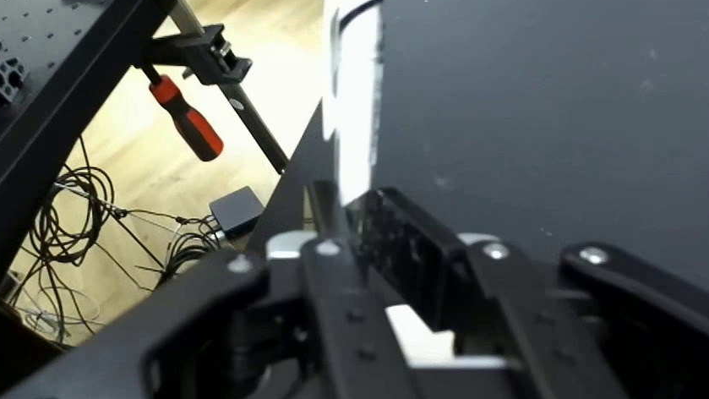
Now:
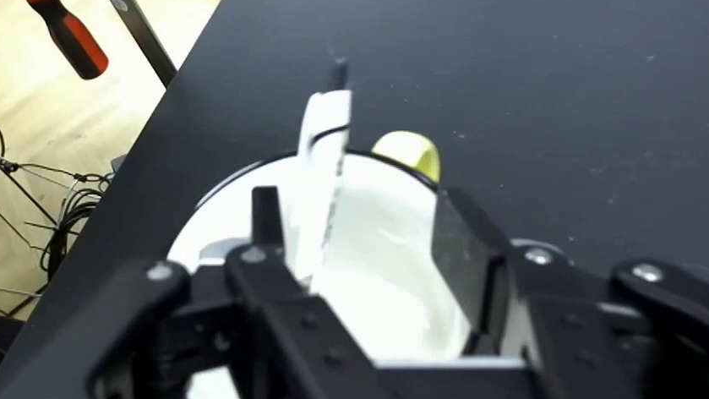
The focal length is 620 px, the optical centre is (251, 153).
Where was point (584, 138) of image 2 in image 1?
[662, 240]
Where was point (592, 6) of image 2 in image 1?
[669, 109]
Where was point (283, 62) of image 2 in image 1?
[382, 156]
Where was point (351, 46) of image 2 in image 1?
[444, 143]
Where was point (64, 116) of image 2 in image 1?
[164, 159]
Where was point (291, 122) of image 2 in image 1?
hidden
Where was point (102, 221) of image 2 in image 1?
hidden
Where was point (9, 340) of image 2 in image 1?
hidden
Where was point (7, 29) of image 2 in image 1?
hidden
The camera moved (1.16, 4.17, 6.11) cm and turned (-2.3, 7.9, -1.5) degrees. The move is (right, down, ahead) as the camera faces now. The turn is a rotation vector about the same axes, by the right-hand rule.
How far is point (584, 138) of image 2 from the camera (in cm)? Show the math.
In image 1: (662, 240)
Lens distortion: small
With the camera's turn undone = (662, 240) rotated by (2.3, -7.9, 1.5) degrees = (545, 218)
Shift in y = 218 - 138 = 80 px
Pixels from centre = 218 - 153 = 65 px
Depth = (focal length × move down - pixels from centre × move ahead) / shift = (620 × 4.17 - 65 × 6.11) / 80 = (2585.4 - 397.15) / 80 = 2188.25 / 80 = 27.4 cm
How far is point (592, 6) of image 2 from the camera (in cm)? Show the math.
In image 1: (669, 109)
Lens distortion: small
With the camera's turn undone = (669, 109) rotated by (2.3, -7.9, 1.5) degrees = (557, 97)
Shift in y = 97 - 6 = 91 px
Pixels from centre = 97 - 153 = -56 px
Depth = (focal length × move down - pixels from centre × move ahead) / shift = (620 × 4.17 - (-56) × 6.11) / 91 = (2585.4 - (-342.16)) / 91 = 2927.56 / 91 = 32.2 cm
